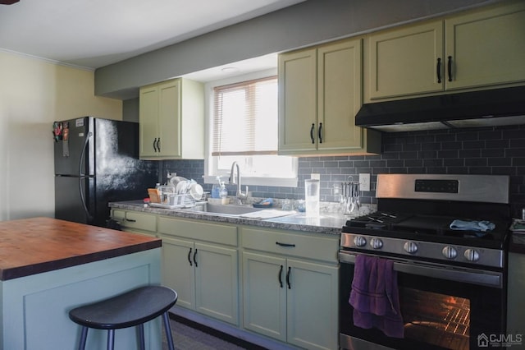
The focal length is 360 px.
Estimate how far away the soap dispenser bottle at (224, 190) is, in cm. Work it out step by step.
Endpoints: (222, 181), (223, 197)
Actual size: about 15.4 cm
Size in pixels = sqrt((223 - 222)^2 + (197 - 181)^2) = 16 px
Depth = focal length * actual size / size in pixels = 360 * 15.4 / 16 = 346.5 cm
